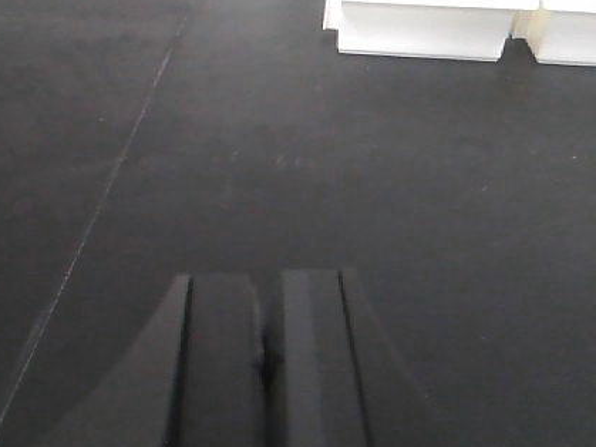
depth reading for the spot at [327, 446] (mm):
77
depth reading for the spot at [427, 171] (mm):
427
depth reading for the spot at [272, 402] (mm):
88
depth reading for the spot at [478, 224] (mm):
390
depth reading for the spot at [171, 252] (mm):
355
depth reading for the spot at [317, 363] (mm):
90
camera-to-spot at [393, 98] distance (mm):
499
